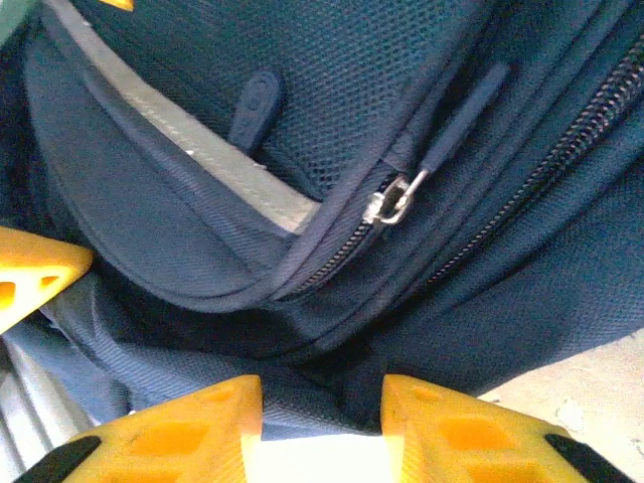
[INFO] the backpack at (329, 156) lateral offset relative to the gripper (cm; positive means right): +0.1
[INFO] fingertips to the zipper at (591, 128) (cm): 7.8
[INFO] camera depth of the backpack (cm): 8.6
[INFO] the backpack vertical misalignment, end effector frame (cm; use signs: + is up): +5.2
